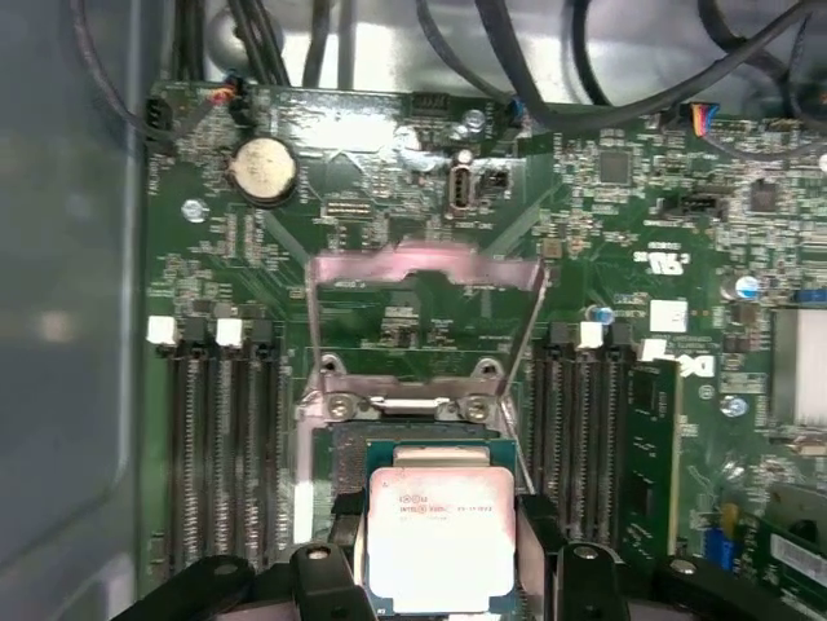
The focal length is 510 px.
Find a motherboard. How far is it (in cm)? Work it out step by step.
Position in the image: (653, 414)
Opposite edges: (147, 339), (806, 339)
Span in pixels = 806 - 147 = 659 px
Physical span: about 22.4 cm
Distance from the camera = focal length * physical span / span in pixels = 510 * 22.4 / 659 = 17.3 cm
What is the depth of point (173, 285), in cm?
17.3
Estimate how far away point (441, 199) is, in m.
0.180
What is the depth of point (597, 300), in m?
0.185
